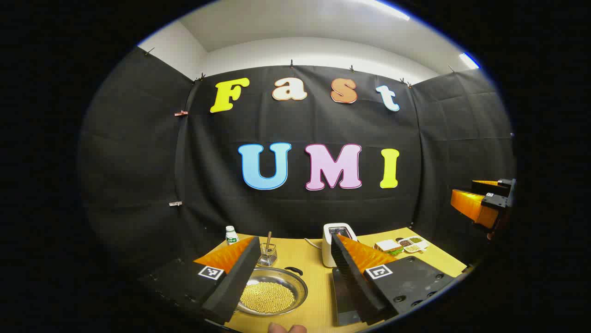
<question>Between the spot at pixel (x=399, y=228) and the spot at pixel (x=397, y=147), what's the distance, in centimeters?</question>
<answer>About 72.8 centimeters, straight-line.</answer>
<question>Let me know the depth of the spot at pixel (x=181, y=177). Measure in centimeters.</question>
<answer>The depth is 79.8 centimeters.</answer>
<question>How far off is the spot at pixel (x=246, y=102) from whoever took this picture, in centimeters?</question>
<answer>About 87.3 centimeters.</answer>
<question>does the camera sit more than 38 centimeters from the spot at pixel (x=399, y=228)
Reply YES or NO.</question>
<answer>YES</answer>
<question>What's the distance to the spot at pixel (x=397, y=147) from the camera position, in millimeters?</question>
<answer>Around 907 millimeters.</answer>
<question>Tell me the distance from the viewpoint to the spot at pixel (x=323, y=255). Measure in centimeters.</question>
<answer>Roughly 54.0 centimeters from the viewpoint.</answer>
